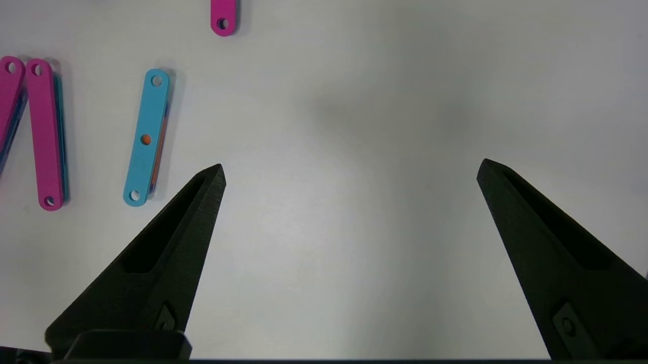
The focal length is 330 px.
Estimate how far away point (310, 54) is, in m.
0.28
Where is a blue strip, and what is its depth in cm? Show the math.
Pixel: (154, 92)
Opposite edges: (134, 206), (160, 69)
Size in the image = √((160 − 134)² + (206 − 69)²) = 139 px
Physical size ≈ 11.8 cm
Distance from the camera = focal length × physical size ÷ size in the image = 330 × 11.8 ÷ 139 = 28.0 cm
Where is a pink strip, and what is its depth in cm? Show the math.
Pixel: (39, 81)
Opposite edges: (38, 59), (51, 210)
Size in the image = √((51 − 38)² + (210 − 59)²) = 152 px
Physical size ≈ 12.9 cm
Distance from the camera = focal length × physical size ÷ size in the image = 330 × 12.9 ÷ 152 = 28.0 cm
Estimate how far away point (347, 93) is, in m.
0.28
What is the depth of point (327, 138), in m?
0.29
